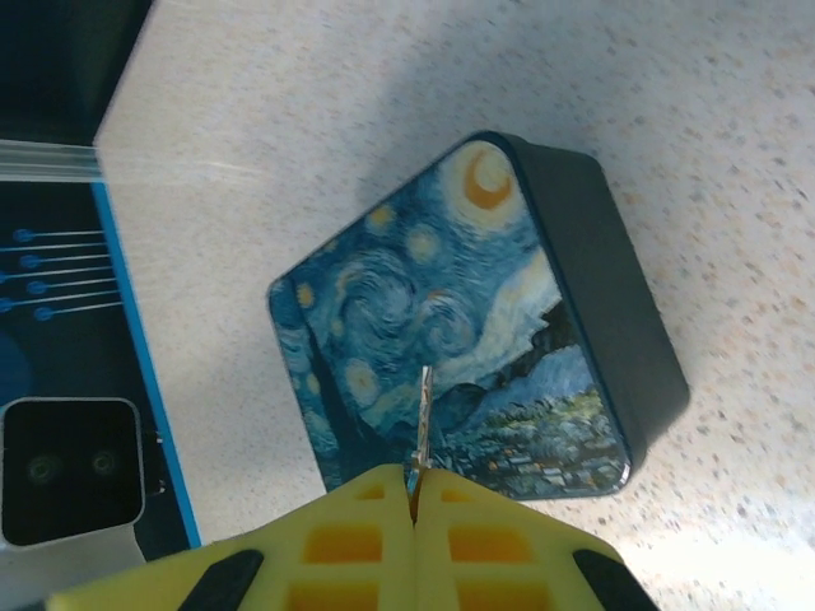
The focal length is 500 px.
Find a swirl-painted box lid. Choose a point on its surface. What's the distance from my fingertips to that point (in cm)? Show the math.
Where the fingertips would meet: at (416, 495), depth ≈ 9.3 cm
Swirl-painted box lid: at (493, 273), depth ≈ 17.5 cm
Forward = object depth - fingertip depth = 17.5 - 9.3 = 8.2 cm
Right of the fingertips ≈ 2.8 cm
Down from the fingertips ≈ -4.8 cm
Distance = √(forward² + right² + down²) = √(8.2² + 2.8² + (-4.8)²) = 9.9 cm
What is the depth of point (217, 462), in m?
0.553
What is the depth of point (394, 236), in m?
0.205
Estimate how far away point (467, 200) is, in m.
0.177
